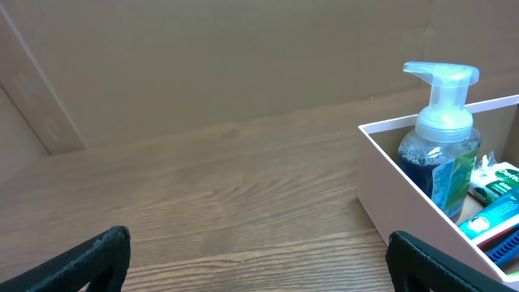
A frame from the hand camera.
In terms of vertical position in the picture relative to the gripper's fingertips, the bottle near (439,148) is further up.
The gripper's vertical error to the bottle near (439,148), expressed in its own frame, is 29 mm down.
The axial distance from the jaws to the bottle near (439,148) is 133 mm.
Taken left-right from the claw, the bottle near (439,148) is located 156 mm to the right.
